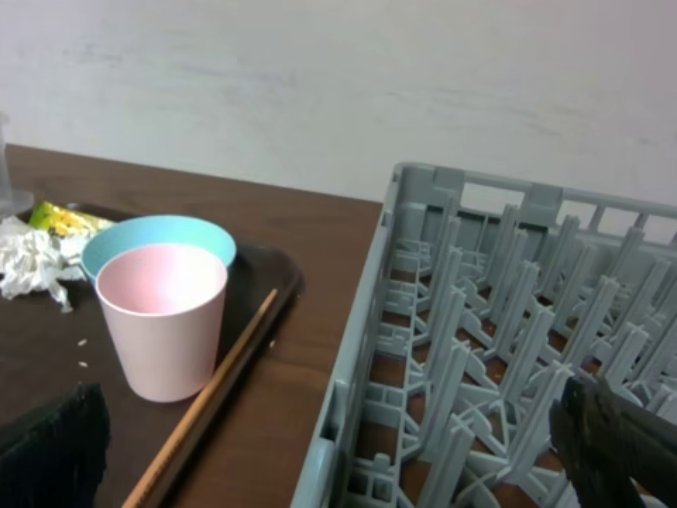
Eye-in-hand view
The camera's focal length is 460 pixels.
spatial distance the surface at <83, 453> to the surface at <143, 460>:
19.5 centimeters.
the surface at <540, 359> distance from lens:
37.7 centimeters.
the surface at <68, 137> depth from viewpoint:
64.5 centimeters.
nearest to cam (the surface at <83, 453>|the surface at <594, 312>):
The surface at <83, 453>.
